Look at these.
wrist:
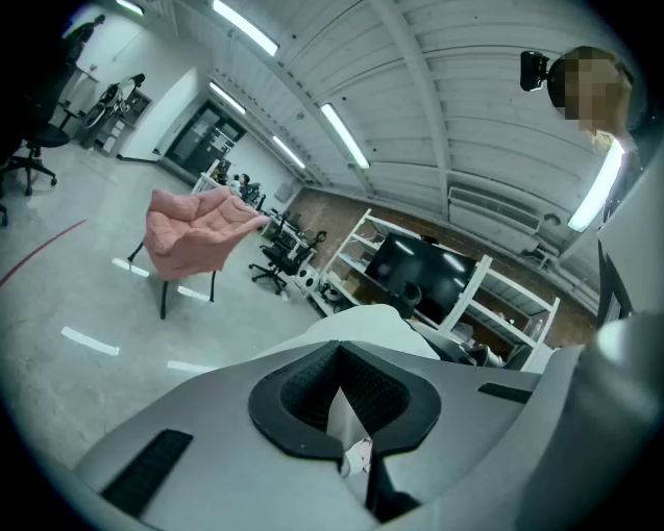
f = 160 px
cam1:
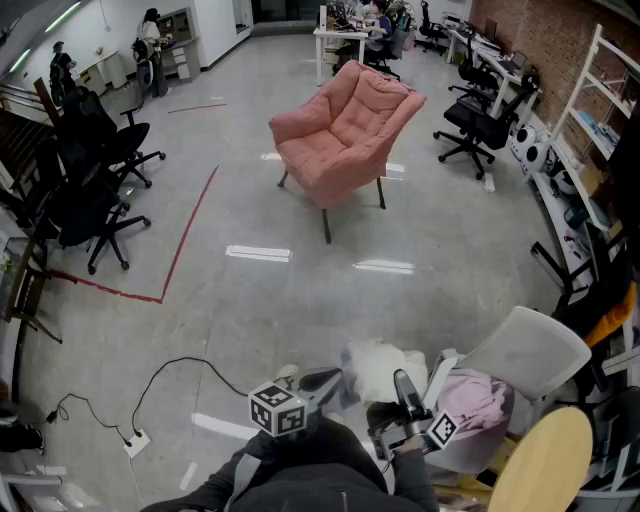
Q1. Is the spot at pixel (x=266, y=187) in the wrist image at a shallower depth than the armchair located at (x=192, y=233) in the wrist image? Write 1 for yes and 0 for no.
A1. 0

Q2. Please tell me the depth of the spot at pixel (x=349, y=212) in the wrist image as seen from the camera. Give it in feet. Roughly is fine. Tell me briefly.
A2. Around 13 ft.

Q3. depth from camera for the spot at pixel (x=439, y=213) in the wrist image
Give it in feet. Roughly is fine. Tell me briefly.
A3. About 9 ft from the camera.

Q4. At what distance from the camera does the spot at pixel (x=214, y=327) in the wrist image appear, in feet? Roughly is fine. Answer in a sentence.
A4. I'd estimate 3 ft.

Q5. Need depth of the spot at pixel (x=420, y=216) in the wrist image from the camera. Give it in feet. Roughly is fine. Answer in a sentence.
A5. The camera is 9 ft from the spot at pixel (x=420, y=216) in the wrist image.

